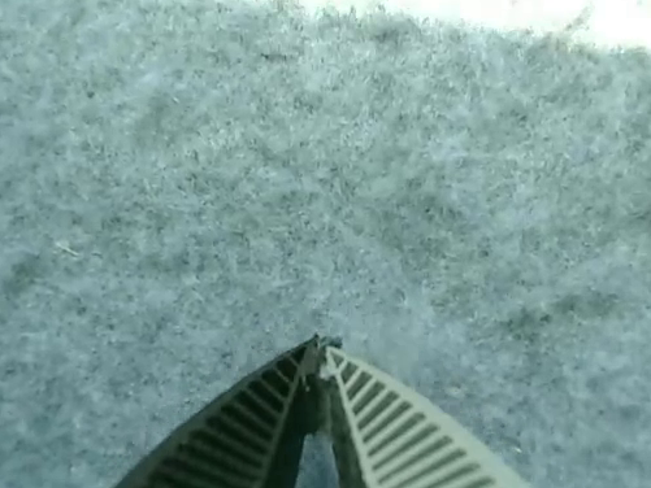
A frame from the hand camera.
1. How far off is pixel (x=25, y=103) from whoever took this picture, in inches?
6.0 in or so.
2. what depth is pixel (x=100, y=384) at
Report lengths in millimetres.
It's 140 mm away.
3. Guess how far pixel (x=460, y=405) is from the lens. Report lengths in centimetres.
It's 13.6 cm away.
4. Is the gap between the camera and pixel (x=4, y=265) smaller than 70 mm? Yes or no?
no
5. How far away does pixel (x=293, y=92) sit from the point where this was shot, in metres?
The camera is 0.150 m from pixel (x=293, y=92).
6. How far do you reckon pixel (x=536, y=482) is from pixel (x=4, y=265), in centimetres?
Best guess: 13.6 cm.
